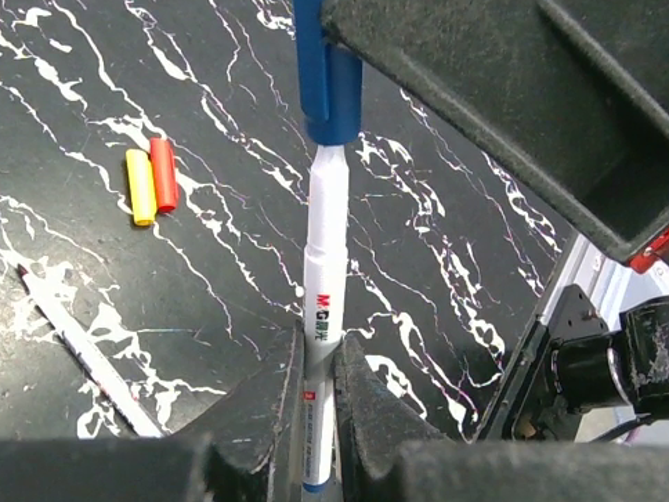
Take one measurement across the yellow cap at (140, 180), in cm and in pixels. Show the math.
True size ≈ 4.3 cm
Edges: (137, 150), (146, 224)
Size in pixels = √((146 − 137)² + (224 − 150)²) = 75 px
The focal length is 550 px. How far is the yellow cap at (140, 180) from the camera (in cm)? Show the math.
Distance = focal length × true size / size in pixels = 550 × 4.3 / 75 = 31.5 cm
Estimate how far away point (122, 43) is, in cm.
32.9
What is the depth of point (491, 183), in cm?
51.3
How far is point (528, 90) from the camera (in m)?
0.096
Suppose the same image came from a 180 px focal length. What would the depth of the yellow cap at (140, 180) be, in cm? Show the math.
Distance = focal length × true size / size in pixels = 180 × 4.3 / 75 = 10.3 cm
